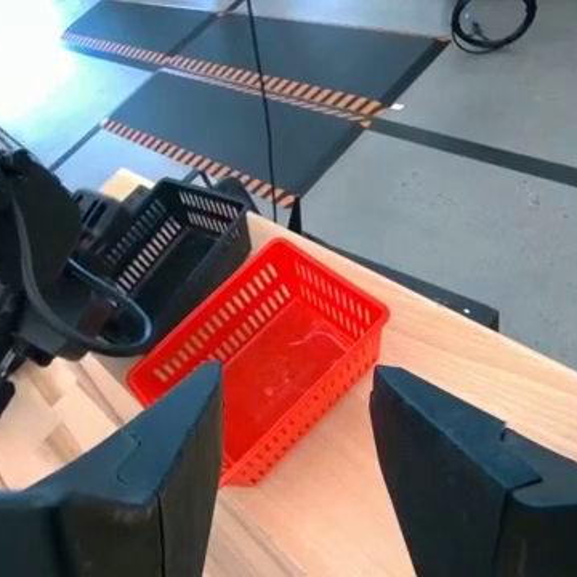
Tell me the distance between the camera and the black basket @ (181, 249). ~20.1 inches
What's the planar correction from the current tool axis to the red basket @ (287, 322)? 0.5 inches right, 4.4 inches down
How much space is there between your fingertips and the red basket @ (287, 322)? ~12.1 inches
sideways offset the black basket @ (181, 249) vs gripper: 3.4 inches left
